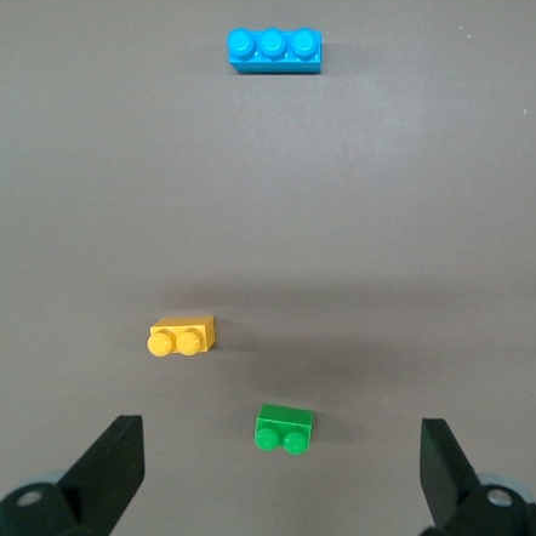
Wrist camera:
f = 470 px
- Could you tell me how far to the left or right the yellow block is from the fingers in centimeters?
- Left: 12.6 centimetres
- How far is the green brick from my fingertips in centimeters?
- ~38.9 centimetres
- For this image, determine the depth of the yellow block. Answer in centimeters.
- ~50.3 centimetres
